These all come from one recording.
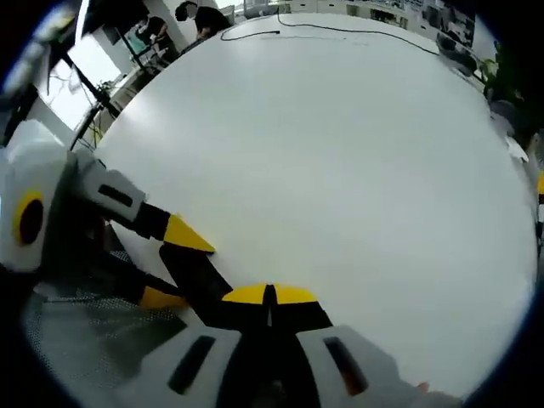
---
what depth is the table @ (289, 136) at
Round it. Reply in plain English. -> That's 0.17 metres.
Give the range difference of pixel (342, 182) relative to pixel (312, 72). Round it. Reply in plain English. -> Depth difference is -0.07 metres.
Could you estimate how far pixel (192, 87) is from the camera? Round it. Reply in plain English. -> Roughly 0.29 metres from the viewpoint.
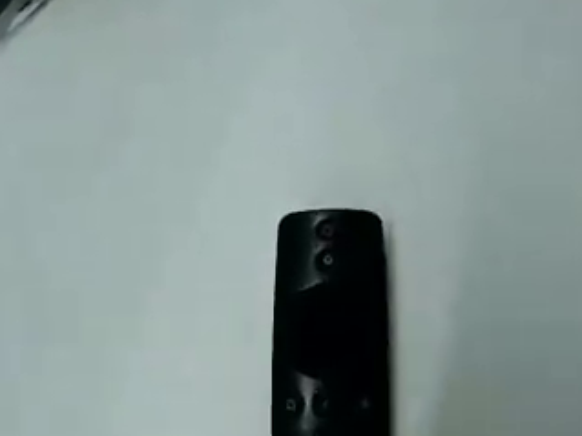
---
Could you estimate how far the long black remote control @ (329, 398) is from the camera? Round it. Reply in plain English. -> About 0.10 metres.
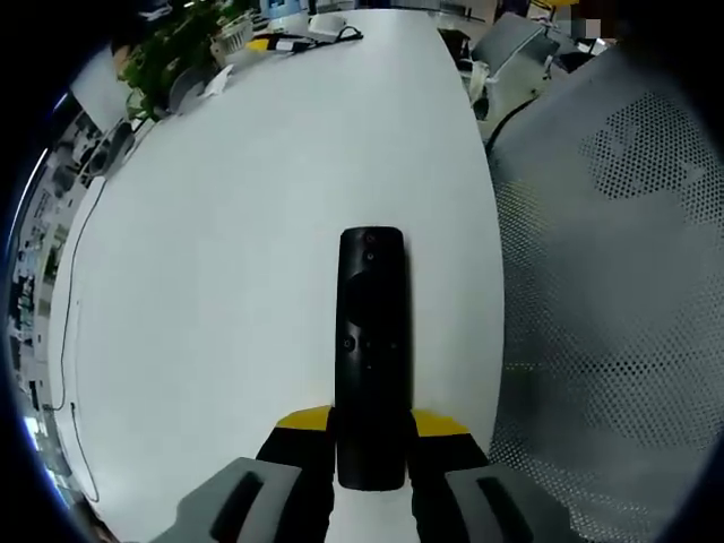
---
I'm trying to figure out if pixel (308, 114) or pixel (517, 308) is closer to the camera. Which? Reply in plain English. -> pixel (517, 308)
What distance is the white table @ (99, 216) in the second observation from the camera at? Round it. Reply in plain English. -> The depth is 0.17 metres.
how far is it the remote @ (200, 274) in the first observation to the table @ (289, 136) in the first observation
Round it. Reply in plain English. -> Close to 0.15 metres.
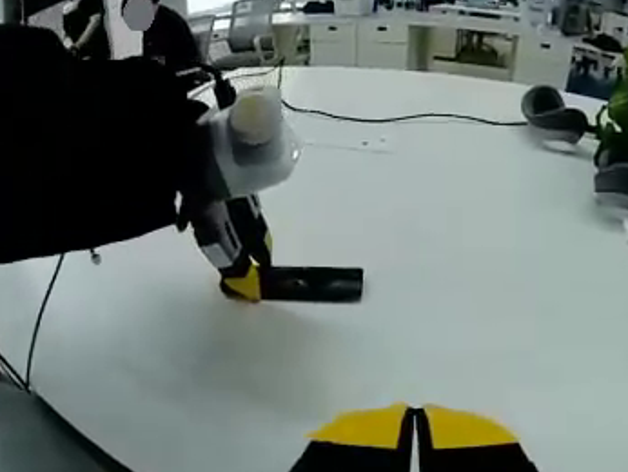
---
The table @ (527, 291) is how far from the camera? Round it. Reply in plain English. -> I'd estimate 0.34 metres.
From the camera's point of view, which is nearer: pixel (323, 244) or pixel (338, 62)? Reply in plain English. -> pixel (323, 244)
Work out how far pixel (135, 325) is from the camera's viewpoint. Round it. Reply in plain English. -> It's 0.37 metres away.
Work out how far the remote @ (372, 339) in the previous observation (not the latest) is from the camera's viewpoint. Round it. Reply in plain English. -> Estimated at 0.11 metres.
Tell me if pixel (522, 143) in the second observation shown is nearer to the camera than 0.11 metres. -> no
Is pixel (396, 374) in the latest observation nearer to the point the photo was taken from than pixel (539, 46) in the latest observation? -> yes
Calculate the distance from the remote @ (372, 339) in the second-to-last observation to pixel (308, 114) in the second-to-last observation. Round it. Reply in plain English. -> Looks like 0.23 metres.
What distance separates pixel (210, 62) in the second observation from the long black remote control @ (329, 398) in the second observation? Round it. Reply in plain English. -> Just about 0.18 metres.
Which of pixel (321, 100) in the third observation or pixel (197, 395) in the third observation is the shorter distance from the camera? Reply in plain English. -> It looks like pixel (197, 395) in the third observation is nearer.
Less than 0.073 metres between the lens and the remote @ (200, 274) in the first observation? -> no
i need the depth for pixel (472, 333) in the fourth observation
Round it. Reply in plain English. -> Close to 0.31 metres.
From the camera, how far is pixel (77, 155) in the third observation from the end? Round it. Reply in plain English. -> Estimated at 0.19 metres.
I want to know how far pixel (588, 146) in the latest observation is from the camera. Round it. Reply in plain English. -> Looks like 0.59 metres.
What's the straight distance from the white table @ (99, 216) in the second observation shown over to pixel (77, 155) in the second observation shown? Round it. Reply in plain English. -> My estimate is 0.05 metres.
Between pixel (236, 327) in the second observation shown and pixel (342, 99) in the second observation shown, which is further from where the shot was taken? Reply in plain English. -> It's pixel (342, 99) in the second observation shown.
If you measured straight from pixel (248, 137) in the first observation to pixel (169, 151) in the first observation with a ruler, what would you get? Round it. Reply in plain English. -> Roughly 0.12 metres.
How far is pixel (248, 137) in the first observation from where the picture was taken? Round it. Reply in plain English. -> That's 0.18 metres.
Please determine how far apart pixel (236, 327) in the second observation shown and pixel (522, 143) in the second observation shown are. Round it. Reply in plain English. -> Straight line: 0.15 metres.
